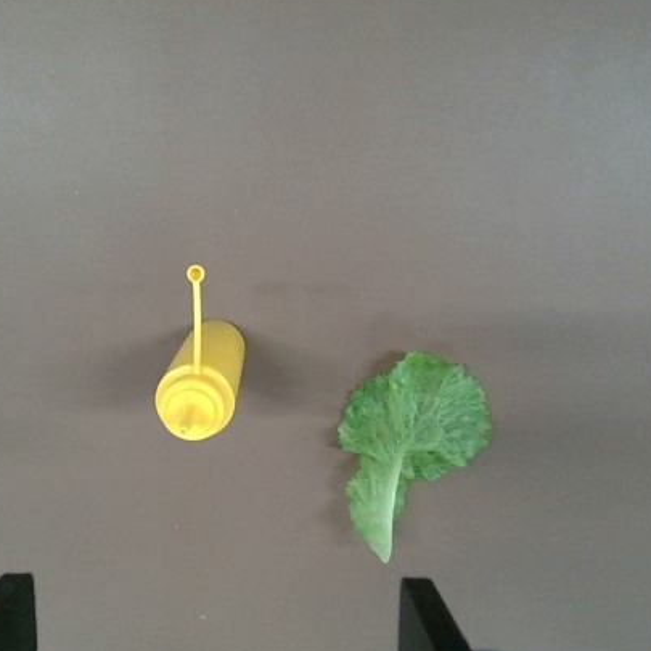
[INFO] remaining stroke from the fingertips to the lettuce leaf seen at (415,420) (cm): 34
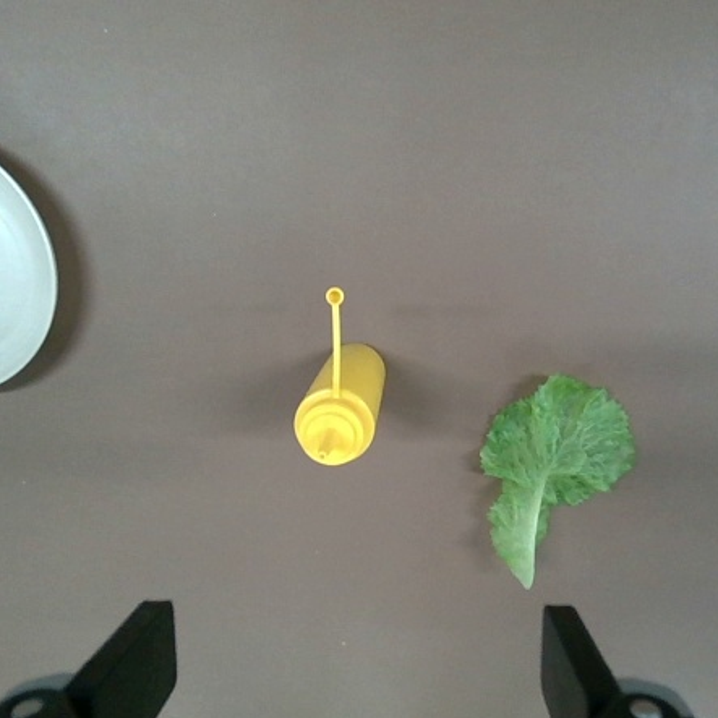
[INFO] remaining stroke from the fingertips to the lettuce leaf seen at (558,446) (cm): 33
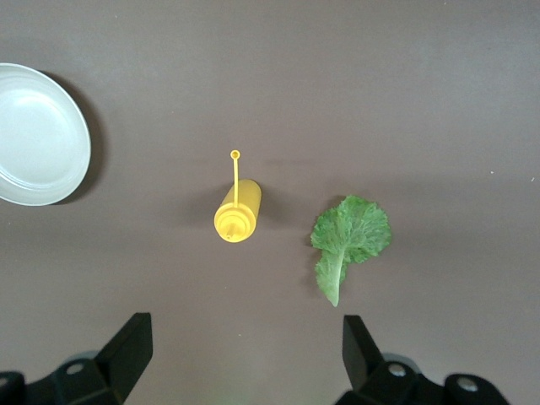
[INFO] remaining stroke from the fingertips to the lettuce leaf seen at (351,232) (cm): 33
